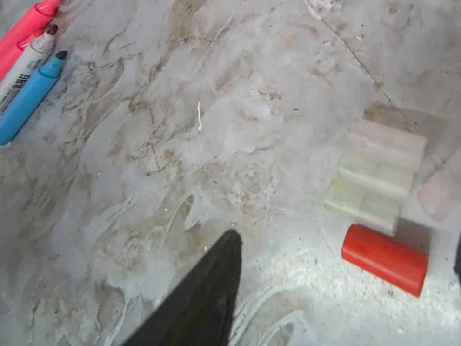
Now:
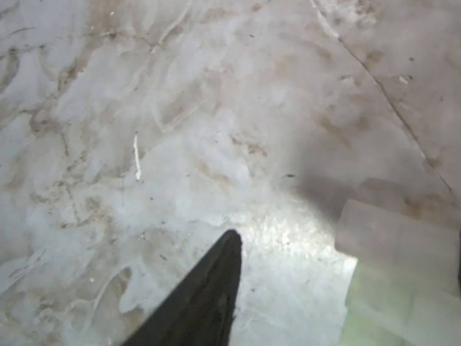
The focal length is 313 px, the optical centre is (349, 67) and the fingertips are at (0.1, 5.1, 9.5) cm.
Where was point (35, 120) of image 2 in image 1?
[132, 103]
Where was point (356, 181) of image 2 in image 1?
[335, 105]
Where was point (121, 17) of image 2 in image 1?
[191, 27]
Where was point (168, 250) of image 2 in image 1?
[219, 176]
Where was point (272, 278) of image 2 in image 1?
[286, 180]
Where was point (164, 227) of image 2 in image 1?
[216, 160]
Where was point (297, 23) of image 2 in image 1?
[297, 14]
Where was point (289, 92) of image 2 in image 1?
[293, 57]
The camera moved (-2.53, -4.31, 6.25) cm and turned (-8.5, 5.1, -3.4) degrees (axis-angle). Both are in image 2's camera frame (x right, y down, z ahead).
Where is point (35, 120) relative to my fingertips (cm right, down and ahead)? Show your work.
Same point in image 1: (132, 103)
Lens distortion: small
With the camera's turn undone = (132, 103) rotated by (8.5, -5.1, 3.4) degrees = (88, 43)
Disparity in y = 43 - 120 = -77 px
Pixels from centre = 43 - 67 = -24 px
Depth = (focal length × move down - pixels from centre × move ahead) / disparity = (313 × (-4.31) - (-24) × 6.25) / (-77) = (-1349.03 - (-150)) / (-77) = -1199.03 / (-77) = 15.6 cm
Right of the camera ≈ -15.7 cm
Down from the camera ≈ 2.5 cm
Offset = (right, down, depth) - fingertips = (-15.7, 2.5, 15.6) - (0.1, 5.1, 9.5) = (-15.8, -2.6, 6.1) cm
Would the fingertips close on that exact spot? no
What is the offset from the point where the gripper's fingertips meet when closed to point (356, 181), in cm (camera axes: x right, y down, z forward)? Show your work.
Same point in image 1: (335, 105)
Lens distortion: small
With the camera's turn undone = (335, 105) rotated by (8.5, -5.1, 3.4) degrees = (306, 57)
Disparity in y = 57 - 181 = -124 px
Pixels from centre = 57 - 67 = -10 px
Depth = (focal length × move down - pixels from centre × move ahead) / disparity = (313 × (-4.31) - (-10) × 6.25) / (-124) = (-1349.03 - (-62.5)) / (-124) = -1286.53 / (-124) = 10.4 cm
Right of the camera ≈ 0.2 cm
Down from the camera ≈ 3.5 cm
Offset = (right, down, depth) - fingertips = (0.2, 3.5, 10.4) - (0.1, 5.1, 9.5) = (0.1, -1.6, 0.9) cm
Would the fingertips close on that exact spot? maybe
